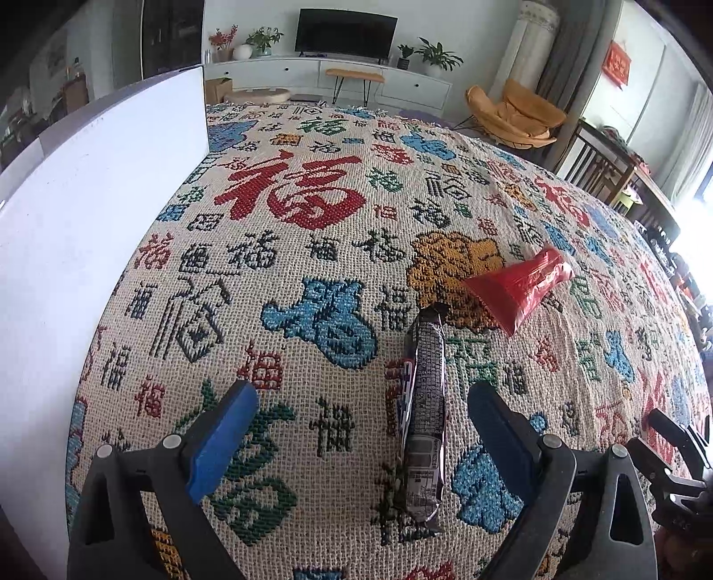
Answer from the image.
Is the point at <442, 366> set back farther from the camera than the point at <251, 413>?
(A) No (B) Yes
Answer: B
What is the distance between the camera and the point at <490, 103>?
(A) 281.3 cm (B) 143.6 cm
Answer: B
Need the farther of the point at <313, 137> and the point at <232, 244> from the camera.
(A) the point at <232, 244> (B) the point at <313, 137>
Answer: B
